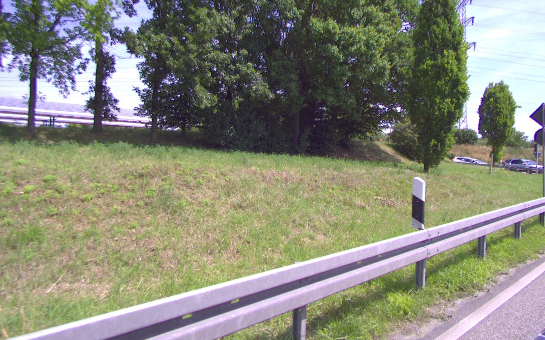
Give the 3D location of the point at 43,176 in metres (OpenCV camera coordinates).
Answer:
(-4.35, 0.11, 6.61)

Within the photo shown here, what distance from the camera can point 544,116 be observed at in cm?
1221

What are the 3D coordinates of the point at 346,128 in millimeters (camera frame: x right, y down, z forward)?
(5155, -2769, 24478)

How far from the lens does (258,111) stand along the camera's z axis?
60.1 feet

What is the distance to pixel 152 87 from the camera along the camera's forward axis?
15.5 metres

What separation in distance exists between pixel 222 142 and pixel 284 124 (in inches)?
160

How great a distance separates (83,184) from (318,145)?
16.0 m

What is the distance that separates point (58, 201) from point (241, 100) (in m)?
11.7

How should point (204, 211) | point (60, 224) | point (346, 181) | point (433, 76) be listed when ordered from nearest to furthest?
point (60, 224)
point (204, 211)
point (346, 181)
point (433, 76)

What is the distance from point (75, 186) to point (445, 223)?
8327mm

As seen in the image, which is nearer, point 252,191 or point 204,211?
point 204,211

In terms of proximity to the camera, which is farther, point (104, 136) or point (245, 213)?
point (104, 136)

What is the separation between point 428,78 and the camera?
16.2m

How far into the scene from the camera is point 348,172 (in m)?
12.6

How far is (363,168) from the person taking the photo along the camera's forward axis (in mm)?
13979

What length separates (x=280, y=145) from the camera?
18520 millimetres

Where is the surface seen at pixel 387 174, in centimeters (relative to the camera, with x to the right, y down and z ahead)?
(447, 19, 1374)

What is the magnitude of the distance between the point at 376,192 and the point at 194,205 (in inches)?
259

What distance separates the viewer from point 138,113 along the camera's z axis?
15.2m

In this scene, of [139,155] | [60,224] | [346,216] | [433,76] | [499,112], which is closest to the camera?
[60,224]

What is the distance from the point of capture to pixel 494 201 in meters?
12.9

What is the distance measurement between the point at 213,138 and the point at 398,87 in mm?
11417
